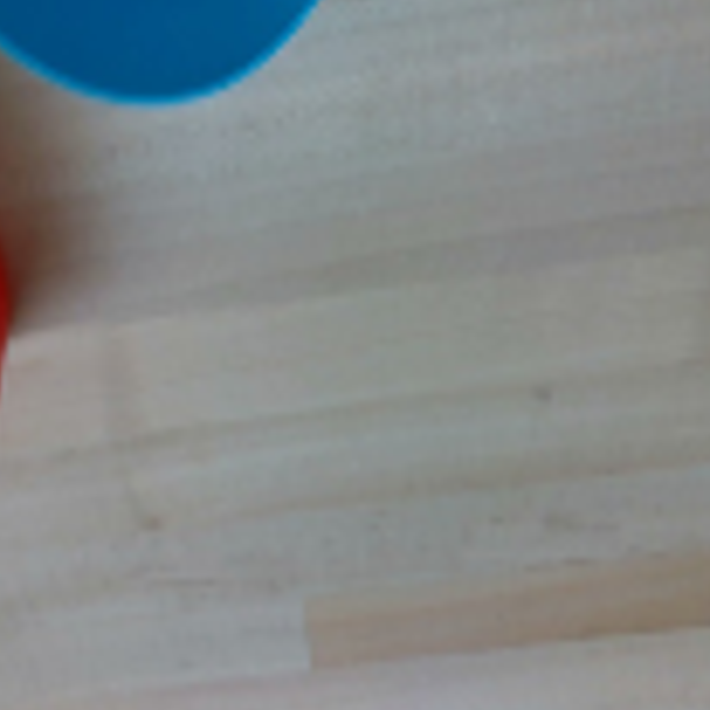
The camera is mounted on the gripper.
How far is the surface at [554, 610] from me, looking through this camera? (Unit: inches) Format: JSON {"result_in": 13.6}
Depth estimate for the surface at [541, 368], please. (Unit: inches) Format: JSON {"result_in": 11.4}
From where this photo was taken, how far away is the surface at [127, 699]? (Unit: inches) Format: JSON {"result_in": 14.5}
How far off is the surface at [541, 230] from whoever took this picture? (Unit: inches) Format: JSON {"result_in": 10.4}
